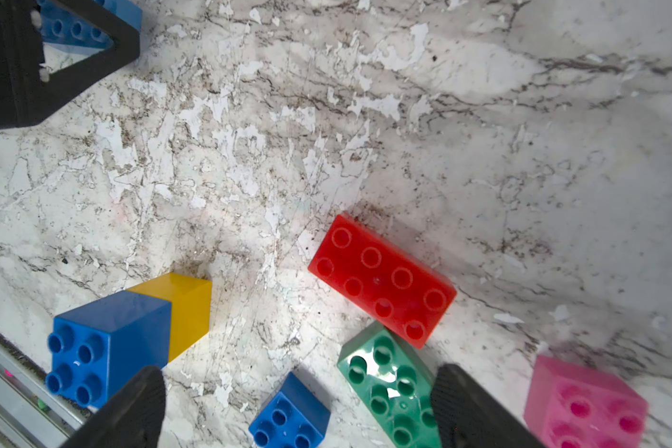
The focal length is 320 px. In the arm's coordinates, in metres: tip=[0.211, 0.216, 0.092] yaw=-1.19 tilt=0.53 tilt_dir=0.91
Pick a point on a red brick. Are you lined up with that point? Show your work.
Red brick: pixel (382, 279)
Where the gripper would land: (336, 299)
Gap right in the picture: about 0.025 m
Gap up in the picture: about 0.016 m
Picture right, in the arm's axes = (cos(yaw), sin(yaw)) = (cos(-1.19), sin(-1.19)) = (0.372, -0.928)
Picture up, in the arm's axes = (-sin(yaw), cos(yaw)) = (0.928, 0.372)
Move = gap right * picture right + gap up * picture up = 0.025 * (0.372, -0.928) + 0.016 * (0.928, 0.372) = (0.024, -0.017) m
Goal = tip + move = (0.211, 0.216) + (0.024, -0.017) = (0.235, 0.199) m
Length of the move = sqrt(0.024^2 + (-0.017)^2) = 0.029 m
Lined up (within 0.02 m)? 0.029 >= 0.02, so no
